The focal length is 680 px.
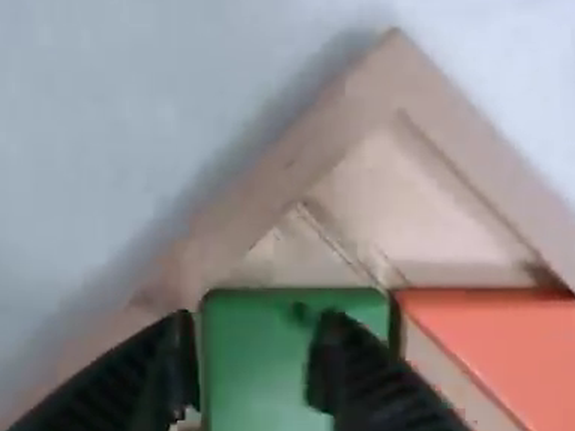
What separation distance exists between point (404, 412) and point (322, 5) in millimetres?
72

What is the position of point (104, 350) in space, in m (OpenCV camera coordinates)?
(-0.035, 0.026, 0.127)

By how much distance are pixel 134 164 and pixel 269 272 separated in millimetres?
33

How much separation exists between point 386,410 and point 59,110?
0.260ft

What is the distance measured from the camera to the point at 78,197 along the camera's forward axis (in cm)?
12.9

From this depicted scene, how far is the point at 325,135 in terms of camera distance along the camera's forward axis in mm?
122

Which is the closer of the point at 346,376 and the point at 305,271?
the point at 346,376

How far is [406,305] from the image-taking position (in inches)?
4.96

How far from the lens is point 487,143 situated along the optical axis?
12.3cm

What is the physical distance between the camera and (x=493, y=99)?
129 millimetres

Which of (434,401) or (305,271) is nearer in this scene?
(434,401)

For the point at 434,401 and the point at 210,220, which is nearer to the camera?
the point at 434,401

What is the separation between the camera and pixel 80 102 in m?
0.125

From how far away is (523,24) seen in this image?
0.127 m

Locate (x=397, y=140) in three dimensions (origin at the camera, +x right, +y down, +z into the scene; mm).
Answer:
(20, -14, 126)

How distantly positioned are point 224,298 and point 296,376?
0.066 feet

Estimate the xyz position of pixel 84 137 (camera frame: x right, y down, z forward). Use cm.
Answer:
(-3.8, -1.5, 12.7)

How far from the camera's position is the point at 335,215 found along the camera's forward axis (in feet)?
0.421

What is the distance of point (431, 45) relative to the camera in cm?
12.7

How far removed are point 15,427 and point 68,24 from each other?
7.1cm

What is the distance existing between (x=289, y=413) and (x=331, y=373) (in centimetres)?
2.1
